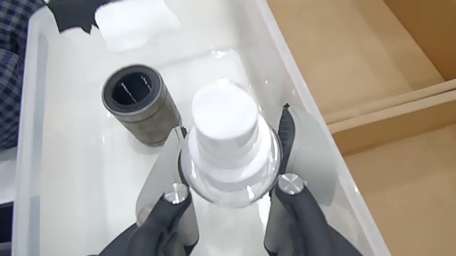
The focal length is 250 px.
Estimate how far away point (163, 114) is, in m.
0.223
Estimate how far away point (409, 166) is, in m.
0.241
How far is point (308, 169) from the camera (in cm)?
10.2
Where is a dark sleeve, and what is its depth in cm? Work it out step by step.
Pixel: (140, 109)
Endpoints: (122, 124), (164, 82)
Size in the image = sqrt((164 - 122)^2 + (124 - 82)^2) = 59 px
Actual size: about 4.9 cm
Depth = focal length * actual size / size in the image = 250 * 4.9 / 59 = 20.8 cm
